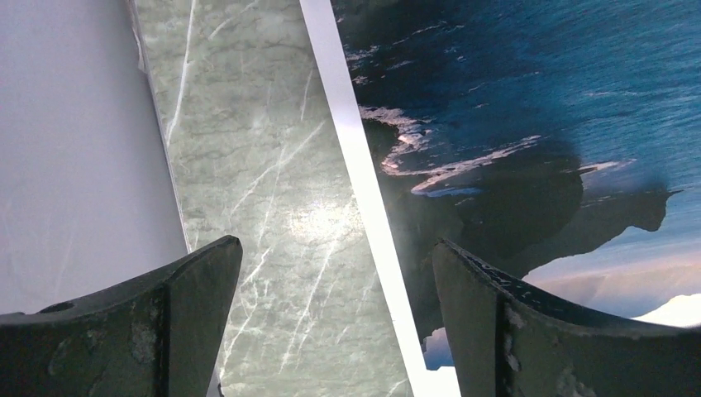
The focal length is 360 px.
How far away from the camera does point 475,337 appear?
3.89 inches

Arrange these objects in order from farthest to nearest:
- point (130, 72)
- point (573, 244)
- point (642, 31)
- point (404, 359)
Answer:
1. point (404, 359)
2. point (573, 244)
3. point (130, 72)
4. point (642, 31)

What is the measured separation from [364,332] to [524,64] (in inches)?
8.65

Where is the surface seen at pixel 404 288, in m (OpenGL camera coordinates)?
(0.041, -0.065, -0.267)

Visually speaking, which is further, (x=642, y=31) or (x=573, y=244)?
(x=573, y=244)

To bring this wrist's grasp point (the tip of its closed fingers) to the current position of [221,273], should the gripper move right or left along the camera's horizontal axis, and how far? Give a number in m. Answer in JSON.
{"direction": "left", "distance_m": 0.039}

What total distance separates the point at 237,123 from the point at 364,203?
0.10 meters

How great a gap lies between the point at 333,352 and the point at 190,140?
0.654 feet

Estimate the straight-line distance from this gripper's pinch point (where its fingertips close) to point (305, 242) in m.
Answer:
0.11

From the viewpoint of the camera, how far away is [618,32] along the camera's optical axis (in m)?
0.20

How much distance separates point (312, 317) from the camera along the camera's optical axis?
283 millimetres

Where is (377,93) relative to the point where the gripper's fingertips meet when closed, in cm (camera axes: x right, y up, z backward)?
(2.3, 8.3, -6.7)

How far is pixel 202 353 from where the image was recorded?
0.11 meters

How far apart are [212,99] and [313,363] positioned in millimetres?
223

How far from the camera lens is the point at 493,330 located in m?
0.09

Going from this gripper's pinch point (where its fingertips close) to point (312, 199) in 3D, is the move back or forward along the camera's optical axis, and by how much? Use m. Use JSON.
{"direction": "forward", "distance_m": 0.097}

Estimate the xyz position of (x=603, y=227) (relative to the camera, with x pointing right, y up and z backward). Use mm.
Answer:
(171, -18, -238)

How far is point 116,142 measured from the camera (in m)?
0.24

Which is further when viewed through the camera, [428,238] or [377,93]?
[428,238]

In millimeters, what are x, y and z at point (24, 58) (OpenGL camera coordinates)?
(-203, 89, -220)

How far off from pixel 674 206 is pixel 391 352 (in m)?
0.23

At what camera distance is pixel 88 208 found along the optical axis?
25.5 centimetres

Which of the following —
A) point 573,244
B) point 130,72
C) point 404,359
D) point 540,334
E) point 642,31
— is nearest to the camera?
point 540,334

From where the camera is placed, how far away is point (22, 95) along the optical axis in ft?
0.75

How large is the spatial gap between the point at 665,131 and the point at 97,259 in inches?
15.72

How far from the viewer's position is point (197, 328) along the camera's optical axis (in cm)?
10.7
